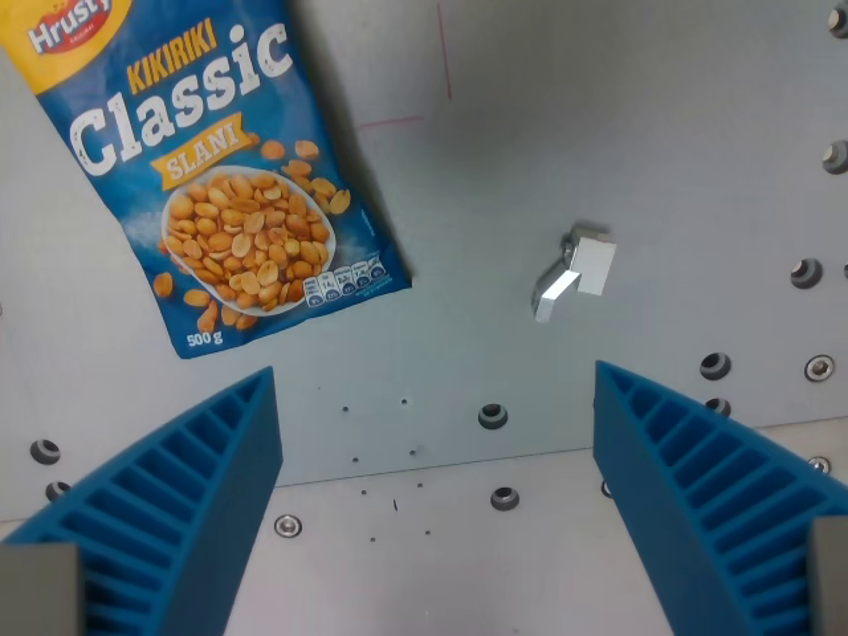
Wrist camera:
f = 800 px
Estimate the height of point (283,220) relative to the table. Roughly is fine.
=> about 3 cm
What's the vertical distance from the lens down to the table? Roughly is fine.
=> about 43 cm
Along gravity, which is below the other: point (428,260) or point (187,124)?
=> point (428,260)
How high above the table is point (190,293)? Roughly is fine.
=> about 2 cm
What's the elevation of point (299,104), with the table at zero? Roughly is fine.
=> about 4 cm
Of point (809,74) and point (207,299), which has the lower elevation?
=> point (809,74)
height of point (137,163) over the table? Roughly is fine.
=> about 3 cm
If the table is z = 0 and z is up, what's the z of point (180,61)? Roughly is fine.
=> about 4 cm
